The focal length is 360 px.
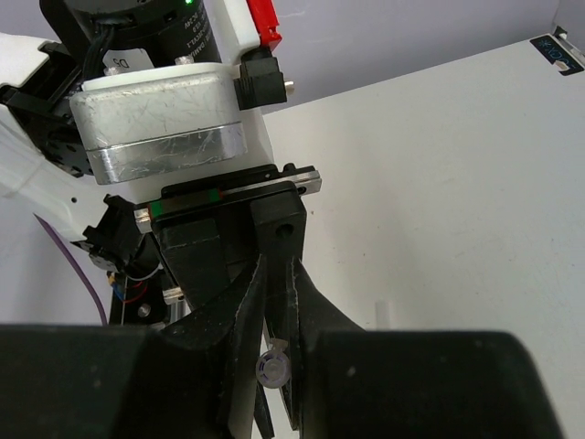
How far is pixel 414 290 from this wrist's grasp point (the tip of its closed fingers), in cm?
33.1

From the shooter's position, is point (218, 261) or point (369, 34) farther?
point (369, 34)

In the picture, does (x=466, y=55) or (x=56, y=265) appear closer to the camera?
(x=56, y=265)

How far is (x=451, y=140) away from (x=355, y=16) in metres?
0.279

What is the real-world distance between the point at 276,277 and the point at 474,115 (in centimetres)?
51.6

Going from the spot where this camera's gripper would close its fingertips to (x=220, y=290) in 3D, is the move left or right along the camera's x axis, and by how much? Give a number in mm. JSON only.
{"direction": "left", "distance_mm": 24}

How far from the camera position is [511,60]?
0.575 meters

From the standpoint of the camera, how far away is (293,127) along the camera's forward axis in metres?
0.614

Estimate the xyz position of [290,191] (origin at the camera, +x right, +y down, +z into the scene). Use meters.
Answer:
(-0.001, -0.013, 0.140)

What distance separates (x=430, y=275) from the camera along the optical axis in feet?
1.442

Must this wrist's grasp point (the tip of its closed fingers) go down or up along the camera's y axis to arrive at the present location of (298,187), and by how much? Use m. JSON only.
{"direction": "up", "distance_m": 0.032}

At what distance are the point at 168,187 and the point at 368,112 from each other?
0.516 metres

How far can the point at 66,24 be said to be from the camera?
15.6 cm

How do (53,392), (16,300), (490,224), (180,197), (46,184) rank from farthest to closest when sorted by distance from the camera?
(16,300), (490,224), (46,184), (180,197), (53,392)

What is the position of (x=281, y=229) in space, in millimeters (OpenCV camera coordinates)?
(-5, 2, 143)

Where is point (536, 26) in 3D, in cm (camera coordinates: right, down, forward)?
(44.4, -36.1, 64.6)

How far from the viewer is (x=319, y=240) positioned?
49.8 centimetres

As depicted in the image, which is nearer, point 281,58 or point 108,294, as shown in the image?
point 108,294

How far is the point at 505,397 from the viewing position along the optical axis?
1.22 inches

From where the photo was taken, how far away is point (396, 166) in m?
0.527

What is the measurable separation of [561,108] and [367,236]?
1.118 ft

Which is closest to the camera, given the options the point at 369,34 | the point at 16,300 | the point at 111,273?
the point at 111,273

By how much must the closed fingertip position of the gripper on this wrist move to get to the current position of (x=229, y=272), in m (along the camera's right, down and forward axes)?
(-0.021, 0.004, 0.009)

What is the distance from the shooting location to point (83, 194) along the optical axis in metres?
0.412

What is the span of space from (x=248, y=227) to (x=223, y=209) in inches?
0.54

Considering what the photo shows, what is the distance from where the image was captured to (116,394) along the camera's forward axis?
0.101 feet
